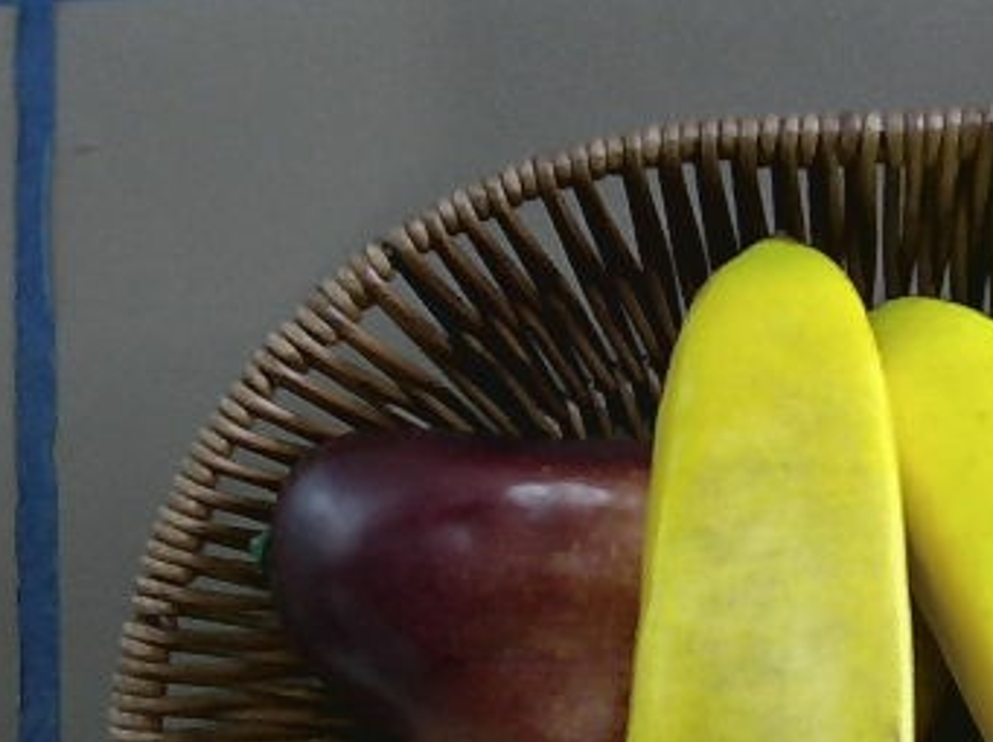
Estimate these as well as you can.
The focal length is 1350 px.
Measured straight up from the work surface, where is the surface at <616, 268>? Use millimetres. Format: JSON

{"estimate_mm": 28}

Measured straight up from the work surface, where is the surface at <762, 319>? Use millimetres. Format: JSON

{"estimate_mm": 76}

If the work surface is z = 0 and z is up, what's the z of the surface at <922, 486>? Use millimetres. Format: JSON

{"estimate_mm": 69}

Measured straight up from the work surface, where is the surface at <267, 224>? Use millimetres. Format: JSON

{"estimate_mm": 0}

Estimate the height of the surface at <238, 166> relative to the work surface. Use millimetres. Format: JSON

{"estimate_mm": 0}

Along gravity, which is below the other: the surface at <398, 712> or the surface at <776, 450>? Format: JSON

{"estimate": "surface at <398, 712>"}

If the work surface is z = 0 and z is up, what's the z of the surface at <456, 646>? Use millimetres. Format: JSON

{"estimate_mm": 62}

